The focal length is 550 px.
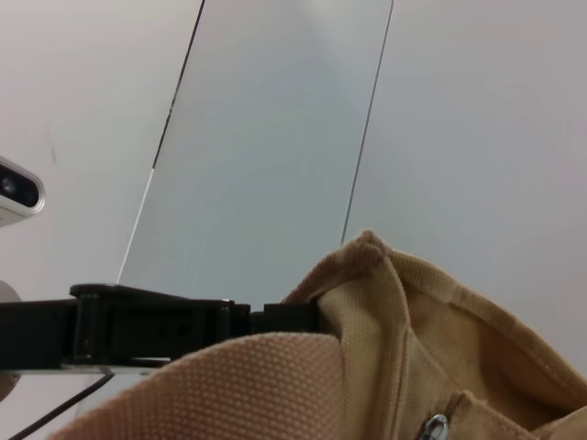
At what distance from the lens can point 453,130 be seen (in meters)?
0.654

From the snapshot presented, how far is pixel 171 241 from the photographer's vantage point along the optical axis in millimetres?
844

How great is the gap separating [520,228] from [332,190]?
0.239 meters

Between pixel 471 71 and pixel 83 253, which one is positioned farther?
pixel 83 253

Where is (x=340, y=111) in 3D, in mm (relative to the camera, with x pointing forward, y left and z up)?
(758, -56, 150)

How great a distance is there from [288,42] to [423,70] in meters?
0.247

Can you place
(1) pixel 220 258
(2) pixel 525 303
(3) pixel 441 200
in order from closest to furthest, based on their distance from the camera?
(2) pixel 525 303, (3) pixel 441 200, (1) pixel 220 258

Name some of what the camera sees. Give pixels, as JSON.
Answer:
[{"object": "bag", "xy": [440, 330]}]

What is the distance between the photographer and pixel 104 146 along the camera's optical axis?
869 mm

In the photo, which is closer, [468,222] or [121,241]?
[468,222]

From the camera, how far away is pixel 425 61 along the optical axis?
71.1 centimetres

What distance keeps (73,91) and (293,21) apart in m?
0.350

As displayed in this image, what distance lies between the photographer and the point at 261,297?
0.719 m

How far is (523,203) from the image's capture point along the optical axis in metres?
0.580

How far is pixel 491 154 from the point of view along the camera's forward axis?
61.8cm

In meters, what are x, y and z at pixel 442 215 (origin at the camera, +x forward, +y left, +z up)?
(0.623, -0.160, 0.006)

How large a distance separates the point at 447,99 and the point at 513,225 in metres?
0.184

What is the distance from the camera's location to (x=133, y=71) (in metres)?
0.906
